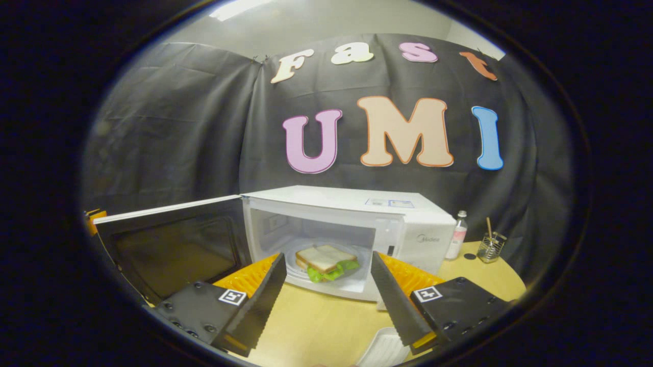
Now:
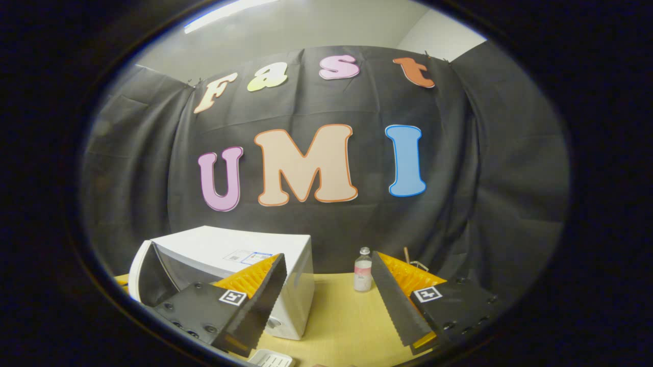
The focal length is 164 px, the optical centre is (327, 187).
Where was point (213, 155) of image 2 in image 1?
[303, 118]
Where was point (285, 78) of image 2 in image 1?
[372, 55]
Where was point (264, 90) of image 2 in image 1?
[352, 64]
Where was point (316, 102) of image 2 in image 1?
[409, 77]
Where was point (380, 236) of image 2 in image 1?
[467, 206]
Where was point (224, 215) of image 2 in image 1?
[312, 177]
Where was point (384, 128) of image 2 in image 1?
[470, 108]
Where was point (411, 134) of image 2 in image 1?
[491, 116]
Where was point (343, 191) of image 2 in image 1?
[441, 158]
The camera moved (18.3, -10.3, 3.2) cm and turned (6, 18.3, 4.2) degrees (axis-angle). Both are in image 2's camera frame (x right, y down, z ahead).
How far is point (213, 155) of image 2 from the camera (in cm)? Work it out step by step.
Match in image 1: (303, 118)
Lens distortion: too large to triangulate
Estimated depth ≈ 61.2 cm
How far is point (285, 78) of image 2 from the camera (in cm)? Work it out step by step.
Match in image 1: (372, 55)
Lens distortion: too large to triangulate
Estimated depth ≈ 60.6 cm
